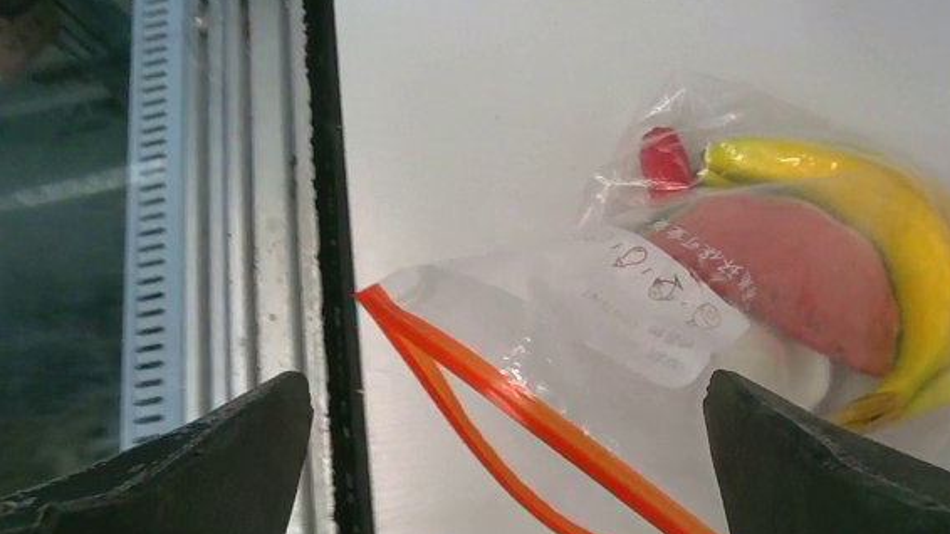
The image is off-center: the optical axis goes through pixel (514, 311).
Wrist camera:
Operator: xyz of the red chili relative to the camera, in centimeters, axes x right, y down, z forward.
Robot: 8.4, -8.7, 36.7
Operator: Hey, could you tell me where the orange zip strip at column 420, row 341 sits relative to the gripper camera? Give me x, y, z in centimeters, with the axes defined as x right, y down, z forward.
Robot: -3.8, 1.2, 26.4
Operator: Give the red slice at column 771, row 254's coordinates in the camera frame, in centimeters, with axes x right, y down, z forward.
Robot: 12.4, -2.8, 31.5
